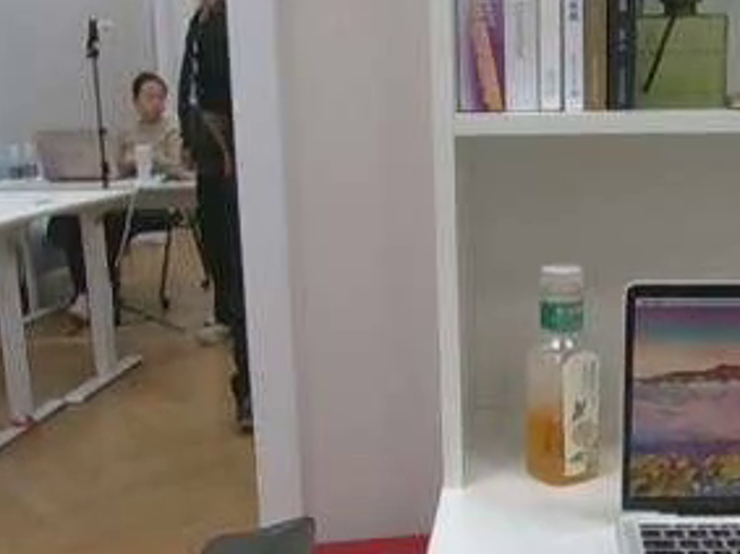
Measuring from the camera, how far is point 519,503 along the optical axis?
0.916 m

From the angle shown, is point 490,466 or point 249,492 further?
point 249,492

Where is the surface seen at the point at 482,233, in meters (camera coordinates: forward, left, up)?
(1.147, -0.127, 0.047)

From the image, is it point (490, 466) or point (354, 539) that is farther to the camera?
point (354, 539)

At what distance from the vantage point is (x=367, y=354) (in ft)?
3.954

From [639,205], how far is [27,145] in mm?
4921

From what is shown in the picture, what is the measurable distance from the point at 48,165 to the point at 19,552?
2.549 metres

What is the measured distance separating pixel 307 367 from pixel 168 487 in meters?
1.901

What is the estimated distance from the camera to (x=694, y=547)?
2.578ft

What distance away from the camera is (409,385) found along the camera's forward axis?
47.40 inches

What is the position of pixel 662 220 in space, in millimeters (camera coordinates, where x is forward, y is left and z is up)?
(1113, -324, 62)

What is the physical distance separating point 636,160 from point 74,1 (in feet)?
18.298

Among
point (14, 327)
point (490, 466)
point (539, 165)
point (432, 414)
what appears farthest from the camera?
point (14, 327)

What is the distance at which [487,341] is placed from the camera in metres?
1.169

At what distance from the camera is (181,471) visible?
10.244 ft

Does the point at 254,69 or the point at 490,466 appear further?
the point at 254,69

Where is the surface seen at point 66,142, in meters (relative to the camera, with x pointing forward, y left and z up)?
(4.735, 1.316, 0.588)

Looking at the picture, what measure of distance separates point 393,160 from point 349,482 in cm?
38.7

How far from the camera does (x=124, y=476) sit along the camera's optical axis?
3.096 metres

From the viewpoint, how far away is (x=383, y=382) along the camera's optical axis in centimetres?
120.9

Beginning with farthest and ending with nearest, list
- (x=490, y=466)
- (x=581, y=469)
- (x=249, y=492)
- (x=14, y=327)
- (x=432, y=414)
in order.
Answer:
(x=14, y=327)
(x=249, y=492)
(x=432, y=414)
(x=490, y=466)
(x=581, y=469)

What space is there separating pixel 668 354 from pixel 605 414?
353mm

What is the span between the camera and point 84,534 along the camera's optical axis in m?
2.722
